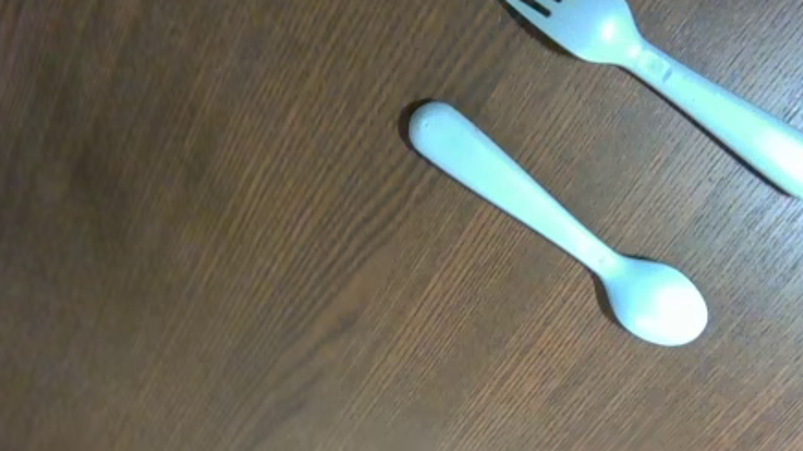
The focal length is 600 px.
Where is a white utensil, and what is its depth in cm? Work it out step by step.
Pixel: (656, 300)
Edges: (411, 126), (698, 333)
Span in the image = √((698 − 411)² + (333 − 126)²) = 354 px
True span ≈ 15.4 cm
Distance = focal length × true span ÷ span in the image = 600 × 15.4 ÷ 354 = 26.1 cm
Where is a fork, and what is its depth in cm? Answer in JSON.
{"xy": [579, 11], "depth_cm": 22.0}
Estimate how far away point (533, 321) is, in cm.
27.3
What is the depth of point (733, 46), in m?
0.23
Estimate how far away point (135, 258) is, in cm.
26.5
